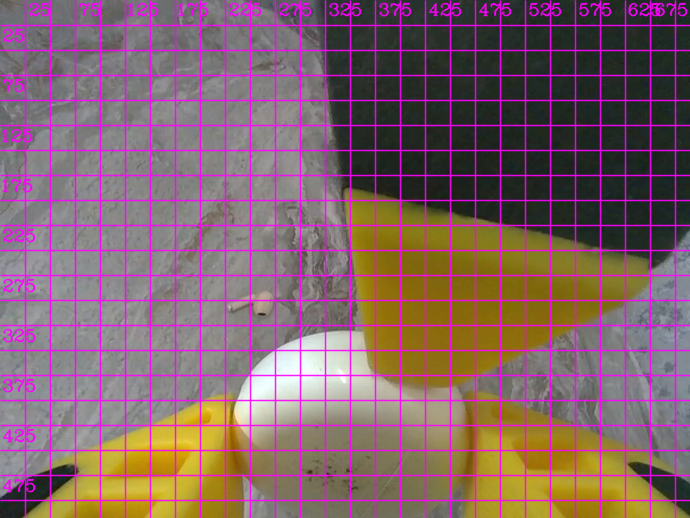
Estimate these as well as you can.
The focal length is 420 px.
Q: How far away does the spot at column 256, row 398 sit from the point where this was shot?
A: about 3.1 inches
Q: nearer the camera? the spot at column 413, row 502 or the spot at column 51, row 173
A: the spot at column 413, row 502
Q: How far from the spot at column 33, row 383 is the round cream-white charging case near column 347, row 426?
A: about 8.8 inches
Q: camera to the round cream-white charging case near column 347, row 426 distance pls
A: about 2.9 inches
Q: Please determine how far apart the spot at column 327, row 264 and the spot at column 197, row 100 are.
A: about 7.5 inches
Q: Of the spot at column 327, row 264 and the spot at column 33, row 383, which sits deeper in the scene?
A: the spot at column 327, row 264
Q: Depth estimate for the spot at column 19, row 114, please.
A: about 11.5 inches
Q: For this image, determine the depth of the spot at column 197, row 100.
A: about 14.9 inches
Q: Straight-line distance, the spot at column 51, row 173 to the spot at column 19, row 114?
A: about 2.1 inches
